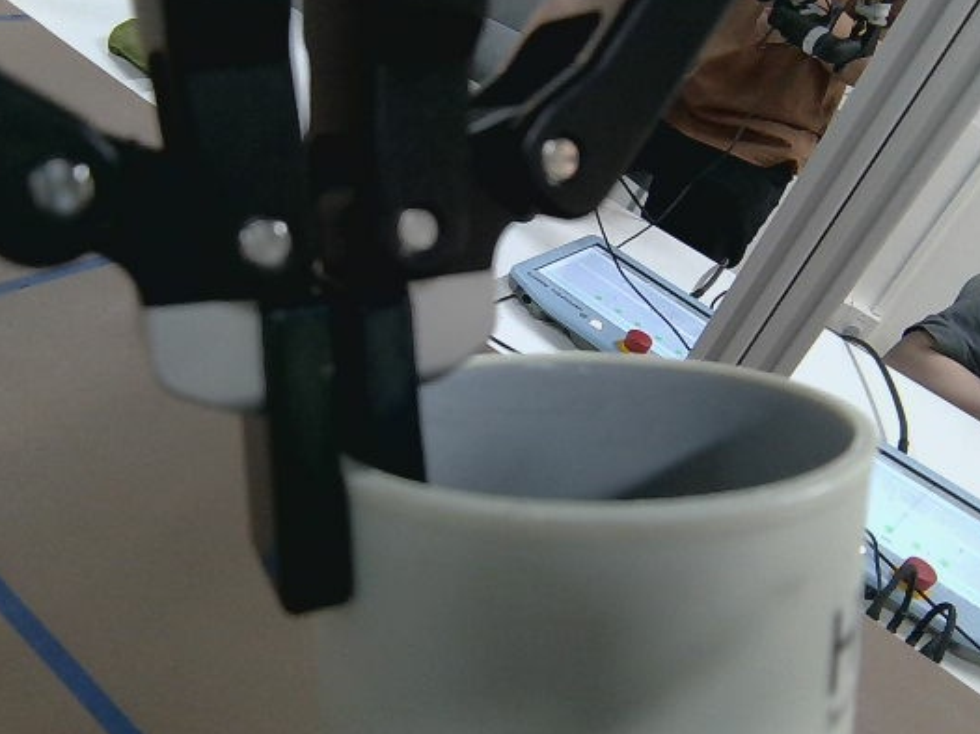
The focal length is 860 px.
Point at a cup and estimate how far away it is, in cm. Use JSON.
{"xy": [619, 572], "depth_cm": 10.1}
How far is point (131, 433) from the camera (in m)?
0.50
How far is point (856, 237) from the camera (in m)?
0.50
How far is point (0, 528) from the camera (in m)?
0.42
